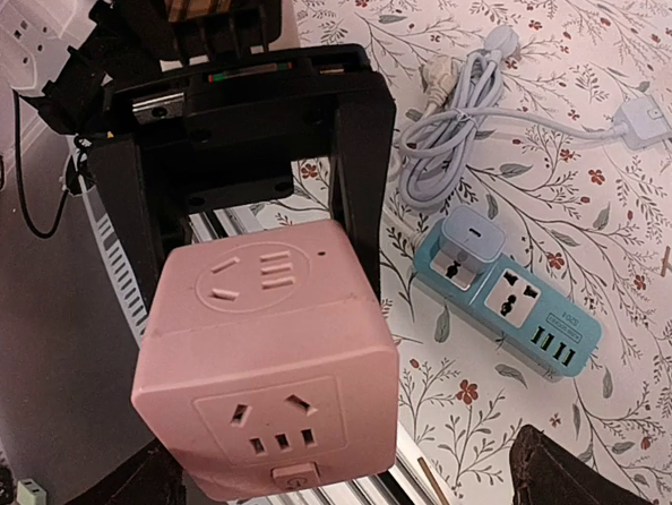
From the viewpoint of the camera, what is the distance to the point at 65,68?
279 mm

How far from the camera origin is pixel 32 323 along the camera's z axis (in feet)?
1.271

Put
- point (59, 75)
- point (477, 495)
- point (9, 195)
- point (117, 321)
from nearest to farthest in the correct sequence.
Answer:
point (477, 495)
point (59, 75)
point (117, 321)
point (9, 195)

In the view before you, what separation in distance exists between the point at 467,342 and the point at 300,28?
0.387 metres

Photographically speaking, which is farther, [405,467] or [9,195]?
[9,195]

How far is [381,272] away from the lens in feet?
1.042

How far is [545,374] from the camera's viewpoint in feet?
0.882

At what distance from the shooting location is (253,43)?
0.284 feet

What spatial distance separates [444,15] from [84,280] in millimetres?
514

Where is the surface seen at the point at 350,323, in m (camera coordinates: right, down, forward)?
(0.003, 0.015, 0.081)

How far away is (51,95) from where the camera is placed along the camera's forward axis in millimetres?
280

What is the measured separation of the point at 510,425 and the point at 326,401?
0.256 meters

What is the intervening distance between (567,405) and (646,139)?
254mm

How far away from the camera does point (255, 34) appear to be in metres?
0.083

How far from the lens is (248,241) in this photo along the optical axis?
11.4 cm

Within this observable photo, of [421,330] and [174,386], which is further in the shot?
[421,330]

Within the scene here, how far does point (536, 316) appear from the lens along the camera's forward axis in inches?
10.03

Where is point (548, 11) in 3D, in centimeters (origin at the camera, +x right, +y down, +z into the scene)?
(25.2, -28.9, 35.2)

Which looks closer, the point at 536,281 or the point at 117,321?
the point at 536,281

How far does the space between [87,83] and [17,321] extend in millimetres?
329

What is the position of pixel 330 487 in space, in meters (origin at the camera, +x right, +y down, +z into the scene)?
(-0.005, 0.194, 0.280)

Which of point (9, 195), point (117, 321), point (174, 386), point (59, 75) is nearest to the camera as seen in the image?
point (174, 386)

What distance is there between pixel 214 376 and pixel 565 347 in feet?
0.863
